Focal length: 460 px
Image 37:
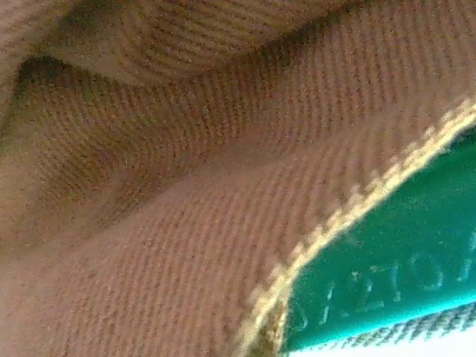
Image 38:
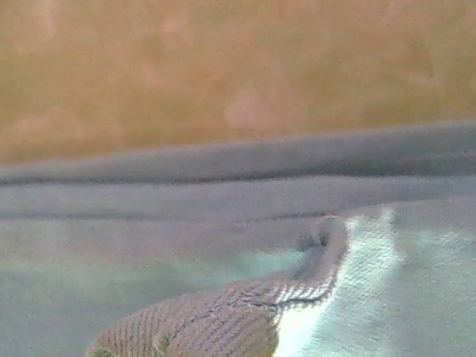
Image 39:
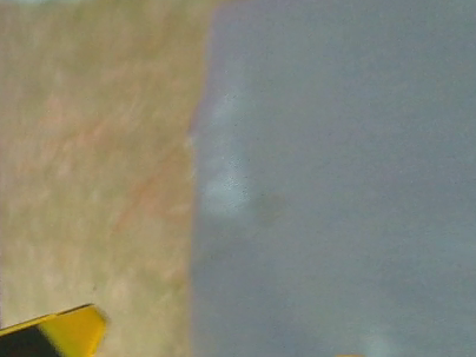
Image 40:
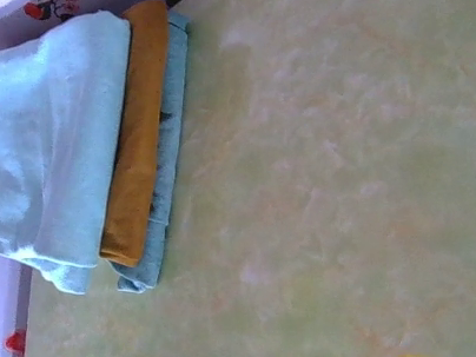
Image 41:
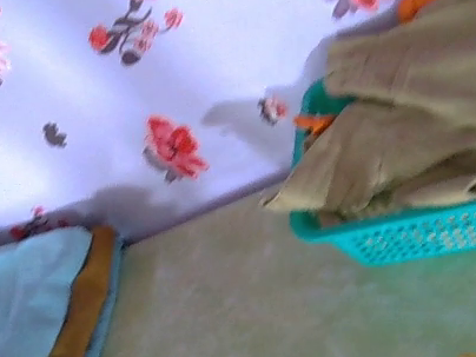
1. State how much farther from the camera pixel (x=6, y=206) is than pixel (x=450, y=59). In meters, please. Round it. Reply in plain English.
About 0.31 m further away.
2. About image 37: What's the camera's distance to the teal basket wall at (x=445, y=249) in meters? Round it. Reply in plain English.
It's about 0.06 m away.
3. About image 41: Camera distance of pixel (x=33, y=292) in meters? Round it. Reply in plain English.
0.64 m from the camera.
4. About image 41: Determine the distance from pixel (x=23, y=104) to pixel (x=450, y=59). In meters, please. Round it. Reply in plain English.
Somewhere around 0.53 m.
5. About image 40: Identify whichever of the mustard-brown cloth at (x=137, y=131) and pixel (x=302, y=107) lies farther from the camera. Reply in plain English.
That would be the mustard-brown cloth at (x=137, y=131).
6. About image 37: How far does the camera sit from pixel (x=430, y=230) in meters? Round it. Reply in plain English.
Depth: 0.06 m.
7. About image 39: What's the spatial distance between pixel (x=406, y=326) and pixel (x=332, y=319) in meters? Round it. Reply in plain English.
~0.04 m
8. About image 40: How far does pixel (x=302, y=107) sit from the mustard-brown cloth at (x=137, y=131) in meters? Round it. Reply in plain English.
Just about 0.17 m.
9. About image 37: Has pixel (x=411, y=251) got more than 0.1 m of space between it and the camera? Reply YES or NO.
NO.
